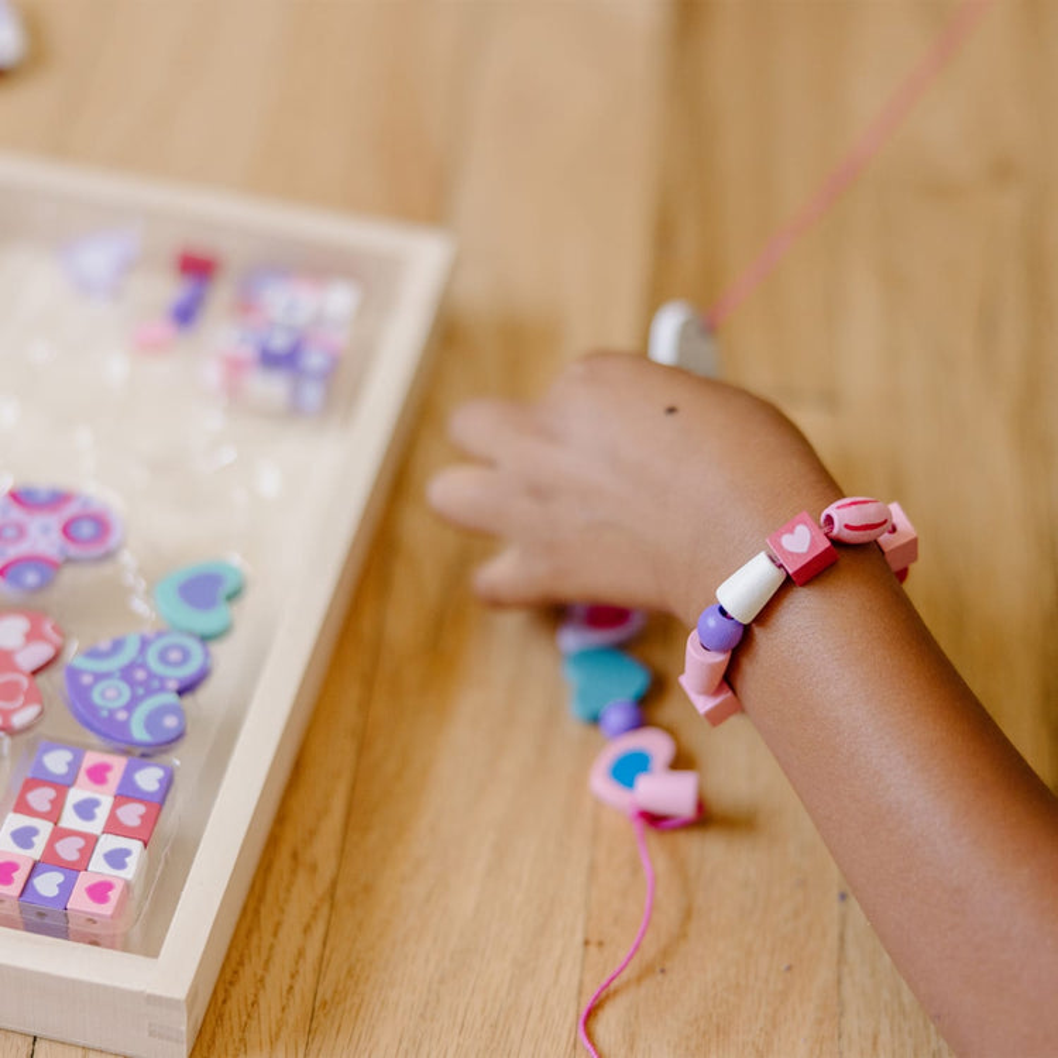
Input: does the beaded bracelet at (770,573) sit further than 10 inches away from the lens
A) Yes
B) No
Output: A
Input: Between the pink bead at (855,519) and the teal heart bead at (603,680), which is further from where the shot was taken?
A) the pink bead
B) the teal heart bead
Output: B
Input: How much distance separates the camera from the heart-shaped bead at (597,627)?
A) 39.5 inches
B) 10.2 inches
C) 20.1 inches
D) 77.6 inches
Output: C
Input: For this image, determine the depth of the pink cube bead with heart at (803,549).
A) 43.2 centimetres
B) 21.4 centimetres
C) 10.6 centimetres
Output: A
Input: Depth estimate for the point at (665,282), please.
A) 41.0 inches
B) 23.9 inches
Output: B
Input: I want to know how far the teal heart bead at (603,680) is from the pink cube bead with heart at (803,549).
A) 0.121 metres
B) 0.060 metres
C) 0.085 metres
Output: C
